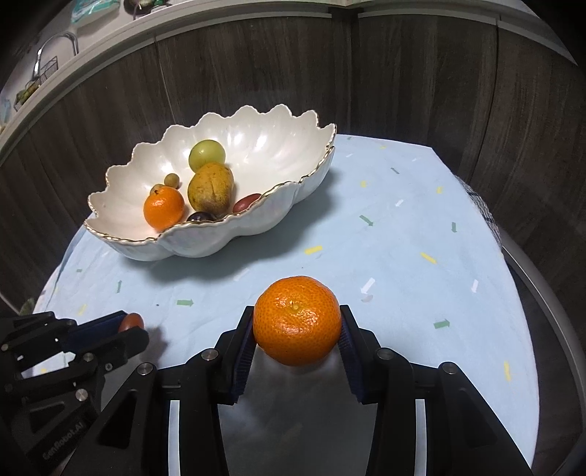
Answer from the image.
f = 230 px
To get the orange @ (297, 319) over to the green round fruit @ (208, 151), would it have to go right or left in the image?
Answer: left
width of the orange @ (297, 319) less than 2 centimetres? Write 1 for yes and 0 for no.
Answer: 0
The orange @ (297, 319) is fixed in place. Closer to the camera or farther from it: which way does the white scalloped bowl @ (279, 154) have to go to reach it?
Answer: closer
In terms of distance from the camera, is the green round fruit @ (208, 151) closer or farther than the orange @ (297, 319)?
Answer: farther
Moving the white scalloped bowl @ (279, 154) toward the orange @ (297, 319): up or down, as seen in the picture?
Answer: down
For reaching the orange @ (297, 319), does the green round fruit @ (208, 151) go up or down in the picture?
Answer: down
